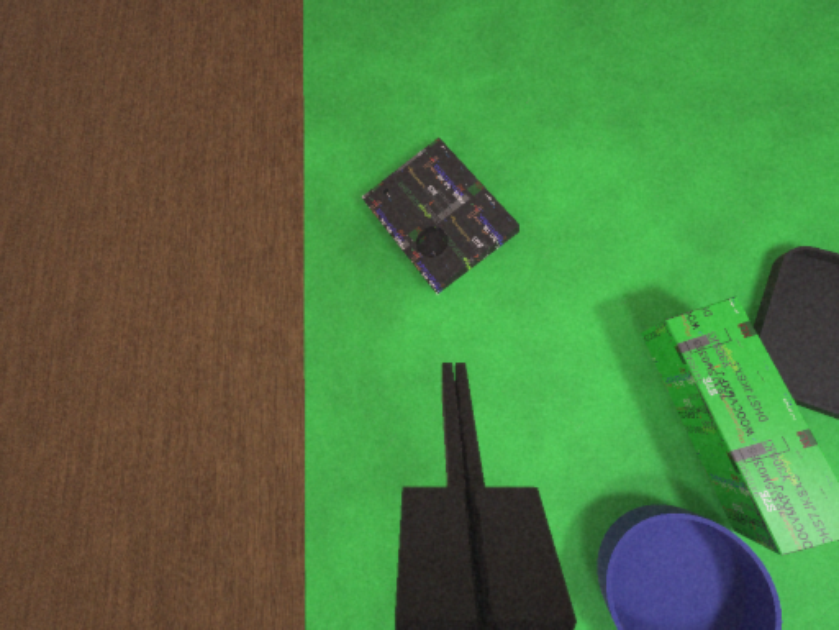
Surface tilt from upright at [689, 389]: 0°
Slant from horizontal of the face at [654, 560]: 0°
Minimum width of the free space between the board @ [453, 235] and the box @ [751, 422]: 134 mm
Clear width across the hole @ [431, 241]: 30 mm
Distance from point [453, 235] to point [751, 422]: 253 mm
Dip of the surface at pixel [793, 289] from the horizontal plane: 0°
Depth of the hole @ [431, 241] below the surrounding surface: 10 mm
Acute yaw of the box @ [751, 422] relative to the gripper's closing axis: 73°
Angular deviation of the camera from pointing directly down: 17°
